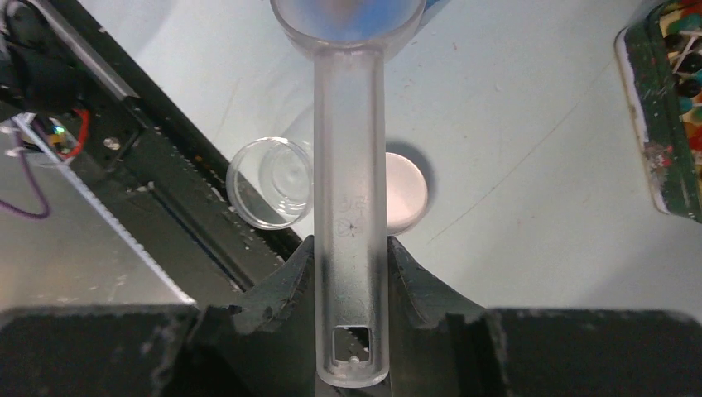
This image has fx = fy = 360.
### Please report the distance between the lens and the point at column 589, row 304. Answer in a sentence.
The estimated depth of the point at column 589, row 304 from the camera is 0.341 m.

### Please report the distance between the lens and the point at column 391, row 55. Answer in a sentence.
The estimated depth of the point at column 391, row 55 from the camera is 0.139 m.

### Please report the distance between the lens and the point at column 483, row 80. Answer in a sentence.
The estimated depth of the point at column 483, row 80 from the camera is 0.332 m.

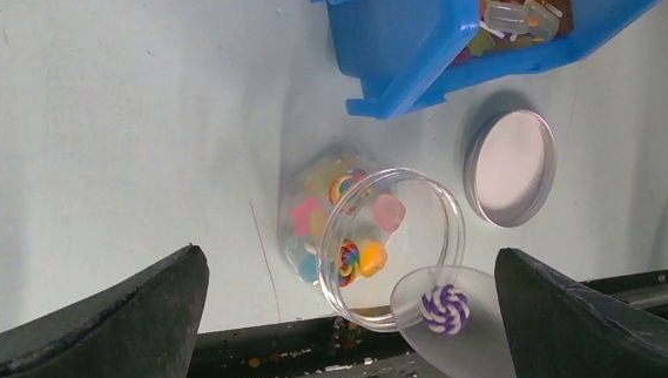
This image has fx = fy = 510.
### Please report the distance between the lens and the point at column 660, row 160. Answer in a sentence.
The estimated depth of the point at column 660, row 160 from the camera is 0.469 m.

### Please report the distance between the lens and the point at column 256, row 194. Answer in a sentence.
The estimated depth of the point at column 256, row 194 from the camera is 0.272 m.

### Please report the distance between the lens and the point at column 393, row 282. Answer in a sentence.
The estimated depth of the point at column 393, row 282 from the camera is 0.330 m.

